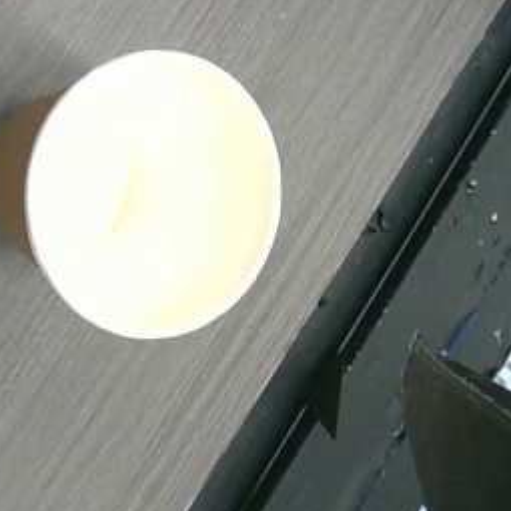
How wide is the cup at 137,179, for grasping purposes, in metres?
0.086 m
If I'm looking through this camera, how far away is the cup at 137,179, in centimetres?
The cup at 137,179 sits about 33.2 cm away.
